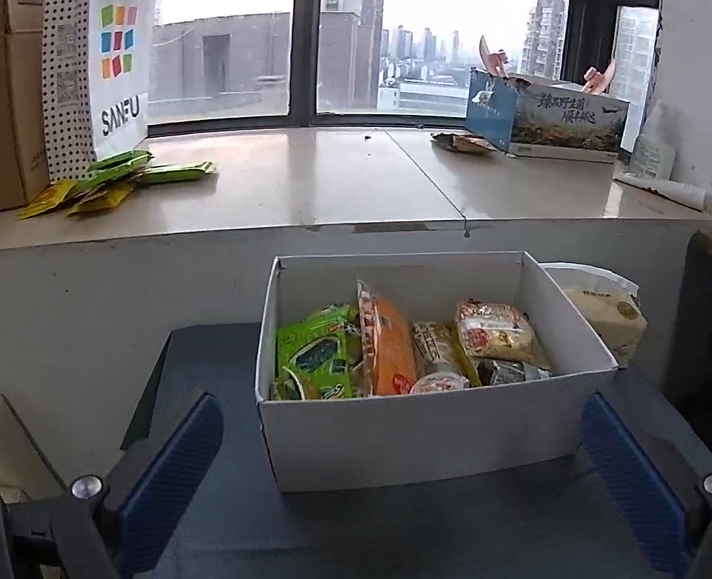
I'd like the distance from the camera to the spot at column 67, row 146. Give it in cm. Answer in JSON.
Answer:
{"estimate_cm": 59.9}
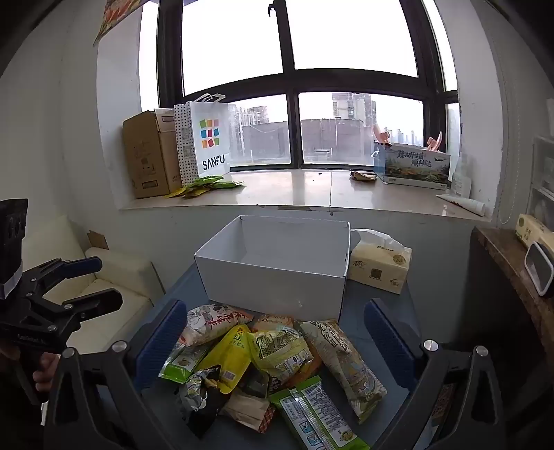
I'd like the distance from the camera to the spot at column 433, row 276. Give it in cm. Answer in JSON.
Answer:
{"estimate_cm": 53.3}
